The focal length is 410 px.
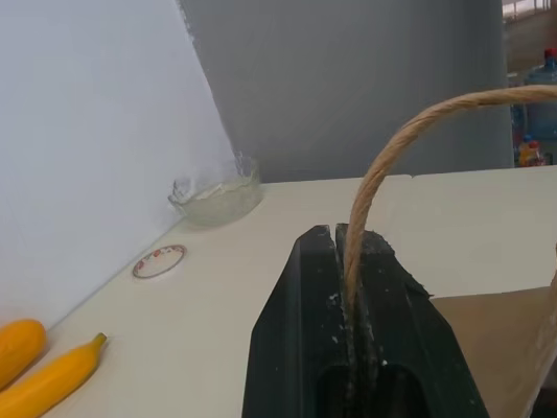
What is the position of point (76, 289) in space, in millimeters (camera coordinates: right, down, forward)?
(-294, 119, 620)

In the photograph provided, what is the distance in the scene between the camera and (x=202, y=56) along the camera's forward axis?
797 mm

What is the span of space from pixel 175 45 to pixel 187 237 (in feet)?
1.172

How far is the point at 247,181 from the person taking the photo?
0.726 m

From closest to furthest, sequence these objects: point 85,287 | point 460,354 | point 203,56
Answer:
point 460,354, point 85,287, point 203,56

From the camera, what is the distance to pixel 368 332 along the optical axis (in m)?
0.060

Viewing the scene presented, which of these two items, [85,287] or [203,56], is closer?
[85,287]

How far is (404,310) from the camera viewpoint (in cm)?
6.3

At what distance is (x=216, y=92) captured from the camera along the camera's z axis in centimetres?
82.1

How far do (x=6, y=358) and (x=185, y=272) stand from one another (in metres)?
0.224

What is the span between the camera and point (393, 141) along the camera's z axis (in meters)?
0.070

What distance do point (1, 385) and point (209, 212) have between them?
347 millimetres

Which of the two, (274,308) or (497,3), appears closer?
(274,308)

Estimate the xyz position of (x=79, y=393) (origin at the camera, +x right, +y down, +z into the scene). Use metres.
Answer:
(-0.203, 0.189, 0.436)

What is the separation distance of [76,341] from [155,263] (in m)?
0.157

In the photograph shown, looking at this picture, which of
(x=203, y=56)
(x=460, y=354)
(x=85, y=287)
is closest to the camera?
(x=460, y=354)

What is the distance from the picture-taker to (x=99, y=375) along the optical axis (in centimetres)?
45.0

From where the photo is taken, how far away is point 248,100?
0.803m

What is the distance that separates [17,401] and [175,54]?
1.928 feet

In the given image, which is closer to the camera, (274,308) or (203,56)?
(274,308)

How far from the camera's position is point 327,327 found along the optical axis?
61mm

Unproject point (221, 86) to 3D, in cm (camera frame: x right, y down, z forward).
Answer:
(-11.1, -24.0, 81.1)

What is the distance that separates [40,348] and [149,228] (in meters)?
0.255
